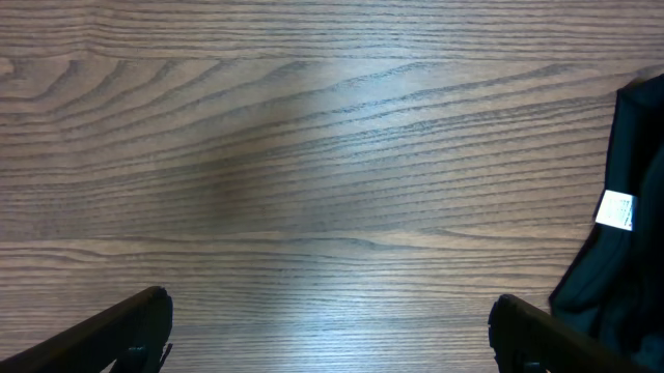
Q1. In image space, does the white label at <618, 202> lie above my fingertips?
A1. Yes.

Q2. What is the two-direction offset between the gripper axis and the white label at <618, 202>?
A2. Right 221 mm, down 51 mm.

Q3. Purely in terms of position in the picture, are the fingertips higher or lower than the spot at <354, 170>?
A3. Lower.

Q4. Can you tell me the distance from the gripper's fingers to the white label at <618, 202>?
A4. 275 mm.

